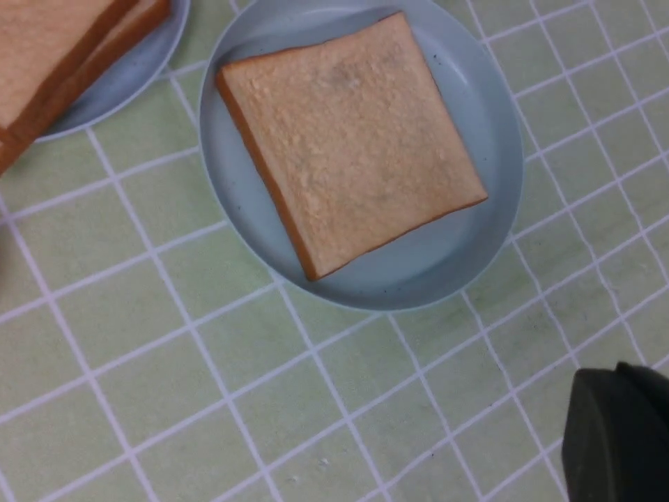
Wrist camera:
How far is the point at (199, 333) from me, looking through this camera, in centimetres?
30.6 centimetres.

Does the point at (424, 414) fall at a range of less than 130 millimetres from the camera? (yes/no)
No.

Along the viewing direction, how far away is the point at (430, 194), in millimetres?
343 millimetres.

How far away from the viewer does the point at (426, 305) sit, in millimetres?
326 millimetres.

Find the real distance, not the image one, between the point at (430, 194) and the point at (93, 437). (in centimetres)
20.3 centimetres.

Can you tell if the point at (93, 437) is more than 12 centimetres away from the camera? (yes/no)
Yes.

